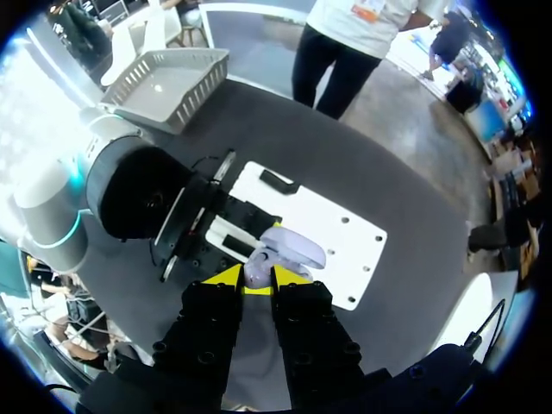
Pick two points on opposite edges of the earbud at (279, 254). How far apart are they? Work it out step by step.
Actual size ≈ 4.8 cm
Edge pixels: (247, 260), (321, 248)
Size in the image = √((321 - 247)² + (260 - 248)²) = 75 px
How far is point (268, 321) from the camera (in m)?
0.26
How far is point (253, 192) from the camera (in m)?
0.30
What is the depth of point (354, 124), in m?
1.14
